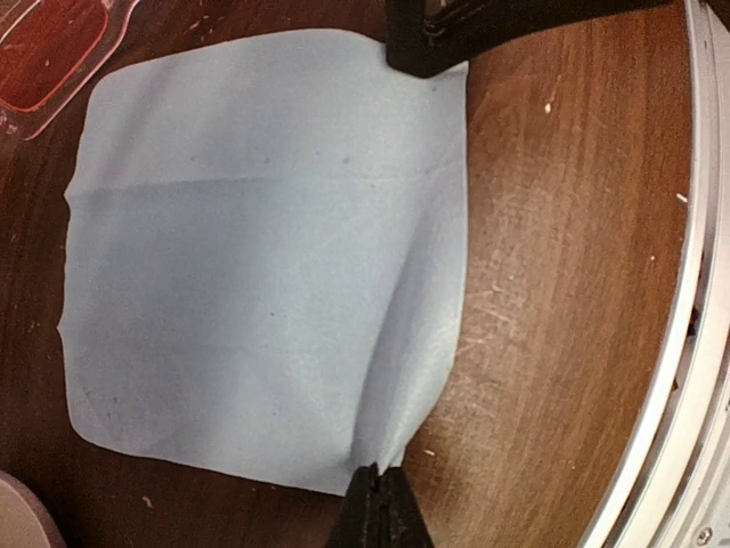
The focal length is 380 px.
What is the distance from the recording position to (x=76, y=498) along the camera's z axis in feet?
0.328

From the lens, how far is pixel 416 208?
0.109 meters

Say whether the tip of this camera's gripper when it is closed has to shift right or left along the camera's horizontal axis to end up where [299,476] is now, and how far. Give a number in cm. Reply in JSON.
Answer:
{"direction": "left", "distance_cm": 2.4}

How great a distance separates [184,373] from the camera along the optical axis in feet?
0.343

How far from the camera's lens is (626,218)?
4.55 inches

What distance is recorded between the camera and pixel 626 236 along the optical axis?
0.115 metres

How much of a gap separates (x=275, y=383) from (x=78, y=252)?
8.2 cm

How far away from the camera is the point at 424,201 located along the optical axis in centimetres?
10.9

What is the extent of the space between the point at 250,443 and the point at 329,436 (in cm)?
2.5

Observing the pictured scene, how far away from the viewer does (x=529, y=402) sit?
111 millimetres

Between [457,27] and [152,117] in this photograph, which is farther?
[152,117]

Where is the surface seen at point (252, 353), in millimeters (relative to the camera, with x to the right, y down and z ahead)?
(-35, 19, 106)

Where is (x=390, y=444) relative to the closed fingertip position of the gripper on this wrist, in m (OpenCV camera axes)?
(0.003, -0.012, 0.001)

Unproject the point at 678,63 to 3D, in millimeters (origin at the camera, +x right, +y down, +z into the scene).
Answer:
(144, -105, 122)

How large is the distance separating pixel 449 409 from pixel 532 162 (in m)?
0.082

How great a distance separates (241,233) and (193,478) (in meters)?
0.080

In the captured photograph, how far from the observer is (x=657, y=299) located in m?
0.115

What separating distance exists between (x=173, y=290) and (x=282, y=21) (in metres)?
0.099

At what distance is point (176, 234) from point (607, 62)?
173 millimetres

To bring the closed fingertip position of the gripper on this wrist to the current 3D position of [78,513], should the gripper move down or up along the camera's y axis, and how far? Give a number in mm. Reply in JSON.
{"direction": "down", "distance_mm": 35}

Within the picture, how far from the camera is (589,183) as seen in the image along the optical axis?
0.115 m

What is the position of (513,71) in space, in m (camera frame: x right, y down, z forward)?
(0.049, -0.075, 0.115)

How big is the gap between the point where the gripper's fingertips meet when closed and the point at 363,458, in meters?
0.009

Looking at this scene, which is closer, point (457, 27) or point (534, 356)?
point (457, 27)
